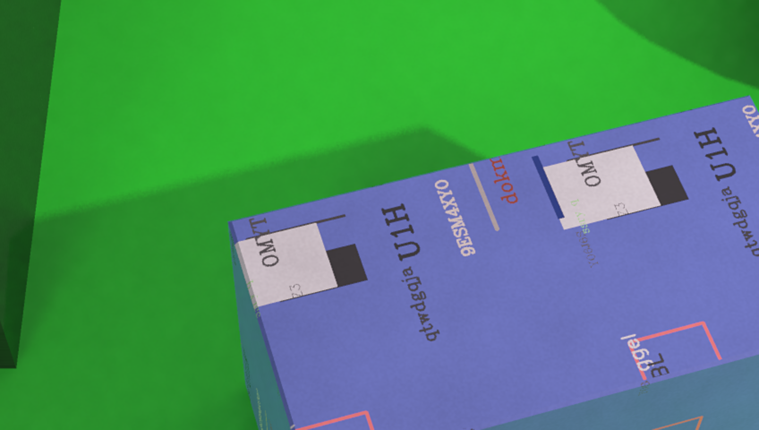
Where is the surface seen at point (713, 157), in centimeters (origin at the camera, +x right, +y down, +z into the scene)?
(7.4, -1.3, 38.1)

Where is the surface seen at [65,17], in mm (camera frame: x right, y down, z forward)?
(-92, -58, 500)

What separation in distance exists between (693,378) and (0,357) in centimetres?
17.8

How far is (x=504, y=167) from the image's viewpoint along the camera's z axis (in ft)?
1.243

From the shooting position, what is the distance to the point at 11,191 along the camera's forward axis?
1.407ft

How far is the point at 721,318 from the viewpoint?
358 mm

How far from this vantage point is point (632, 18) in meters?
0.503

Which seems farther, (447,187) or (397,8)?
(397,8)

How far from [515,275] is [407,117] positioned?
126 millimetres

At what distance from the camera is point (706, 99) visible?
19.14 inches

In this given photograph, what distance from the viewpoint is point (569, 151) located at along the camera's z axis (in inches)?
15.02

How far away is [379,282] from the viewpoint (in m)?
0.362

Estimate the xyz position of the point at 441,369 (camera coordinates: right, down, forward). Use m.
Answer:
(0.013, 0.032, 0.350)

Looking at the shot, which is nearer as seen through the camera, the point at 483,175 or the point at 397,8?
the point at 483,175

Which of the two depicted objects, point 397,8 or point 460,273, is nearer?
point 460,273

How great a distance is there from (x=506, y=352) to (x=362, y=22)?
0.566 feet

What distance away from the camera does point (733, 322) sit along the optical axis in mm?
358

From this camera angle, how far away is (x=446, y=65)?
1.613 feet

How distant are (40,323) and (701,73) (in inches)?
7.83

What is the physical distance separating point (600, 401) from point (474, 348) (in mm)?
28

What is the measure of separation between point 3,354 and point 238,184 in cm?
8.0
